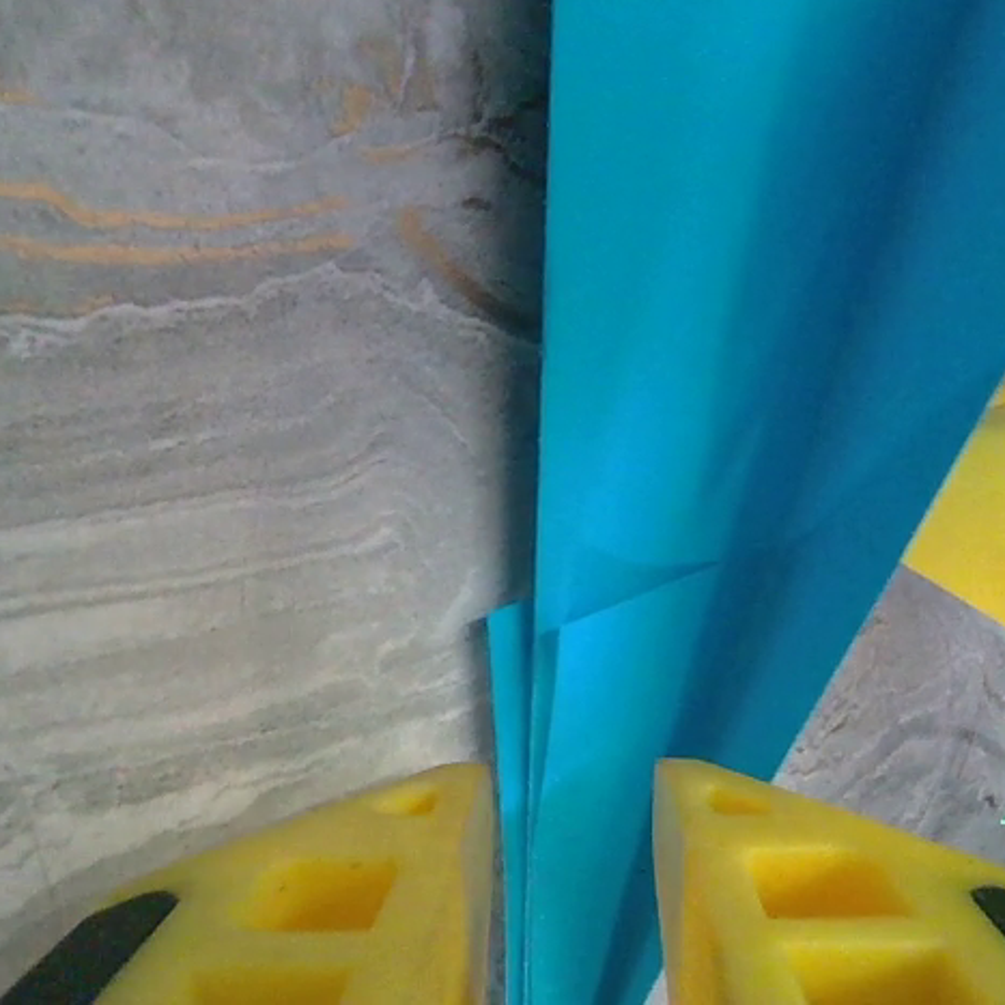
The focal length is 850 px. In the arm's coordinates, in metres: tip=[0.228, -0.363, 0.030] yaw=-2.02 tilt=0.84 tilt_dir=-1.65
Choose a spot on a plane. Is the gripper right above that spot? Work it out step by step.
Plane: at (762, 298)
Going straight down, the gripper lands at: (493, 768)
Error right in the image ≈ 0.037 m
Error up in the image ≈ 0.056 m
Image right, in the arm's axes = (cos(yaw), sin(yaw)) = (cos(-2.02), sin(-2.02)) = (-0.434, -0.901)
Image up, in the arm's axes = (-sin(yaw), cos(yaw)) = (0.901, -0.434)
Move = error right * image right + error up * image up = 0.037 * (-0.434, -0.901) + 0.056 * (0.901, -0.434) = (0.034, -0.058) m
Goal = tip + move = (0.228, -0.363) + (0.034, -0.058) = (0.262, -0.421) m
Length of the move = sqrt(0.034^2 + (-0.058)^2) = 0.067 m
Lined up (within 0.02 m)? 0.067 >= 0.02, so no
